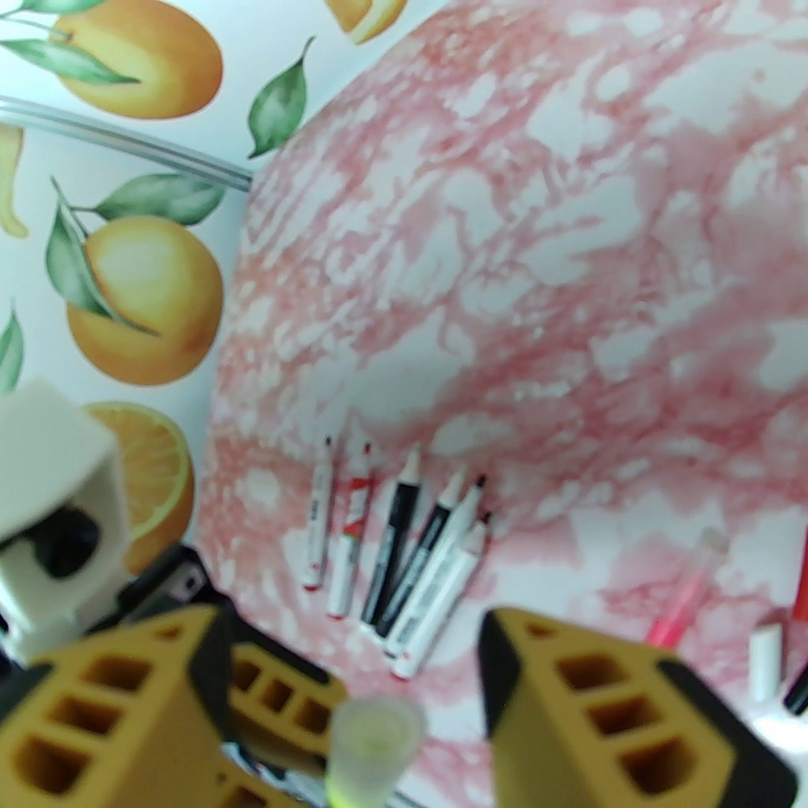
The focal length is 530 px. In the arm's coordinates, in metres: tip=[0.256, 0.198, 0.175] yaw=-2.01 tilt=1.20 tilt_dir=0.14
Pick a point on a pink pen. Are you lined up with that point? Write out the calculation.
Pink pen: at (678, 615)
Going straight down, the gripper lands at: (679, 585)
Offset right in the image ≈ 0.000 m
Offset up in the image ≈ -0.013 m
Image right, in the arm's axes = (cos(yaw), sin(yaw)) = (cos(-2.01), sin(-2.01)) = (-0.425, -0.905)
Image up, in the arm's axes = (-sin(yaw), cos(yaw)) = (0.905, -0.425)
Move = offset right × image right + offset up × image up = 0.000 × (-0.425, -0.905) + (-0.013) × (0.905, -0.425) = (-0.012, 0.006) m
New position = tip + move = (0.256, 0.198) + (-0.012, 0.006) = (0.244, 0.204) m
Length of the move = √((-0.012)² + 0.006²) = 0.013 m
Lined up (within 0.02 m)? 0.013 < 0.02, so yes
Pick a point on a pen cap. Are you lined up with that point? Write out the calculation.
Pen cap: at (376, 733)
Going straight down, the gripper lands at: (679, 585)
Offset right in the image ≈ 0.011 m, ignoring height (the point only appears left of the landing spot because of the viewpoint)
Offset up in the image ≈ -0.016 m
Image right, in the arm's axes = (cos(yaw), sin(yaw)) = (cos(-2.01), sin(-2.01)) = (-0.425, -0.905)
Image up, in the arm's axes = (-sin(yaw), cos(yaw)) = (0.905, -0.425)
Move = offset right × image right + offset up × image up = 0.011 × (-0.425, -0.905) + (-0.016) × (0.905, -0.425) = (-0.019, -0.003) m
New position = tip + move = (0.256, 0.198) + (-0.019, -0.003) = (0.237, 0.195) m
Length of the move = √((-0.019)² + (-0.003)²) = 0.019 m
Lined up (within 0.02 m)? 0.019 < 0.02, so yes
